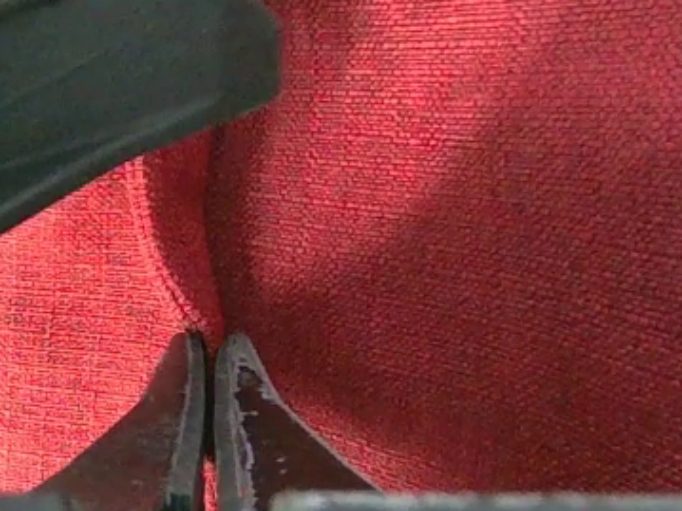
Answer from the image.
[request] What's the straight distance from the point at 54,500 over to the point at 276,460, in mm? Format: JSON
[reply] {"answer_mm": 56}
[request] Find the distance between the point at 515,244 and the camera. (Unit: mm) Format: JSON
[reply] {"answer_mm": 119}
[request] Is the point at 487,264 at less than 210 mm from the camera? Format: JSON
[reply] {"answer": true}
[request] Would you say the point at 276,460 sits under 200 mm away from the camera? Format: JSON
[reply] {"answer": true}
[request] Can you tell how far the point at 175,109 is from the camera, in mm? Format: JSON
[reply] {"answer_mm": 107}
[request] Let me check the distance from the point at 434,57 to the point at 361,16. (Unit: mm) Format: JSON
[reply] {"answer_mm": 14}
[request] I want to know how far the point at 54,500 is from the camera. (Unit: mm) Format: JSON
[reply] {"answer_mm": 33}
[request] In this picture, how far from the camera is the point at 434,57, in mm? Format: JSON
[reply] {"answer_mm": 124}
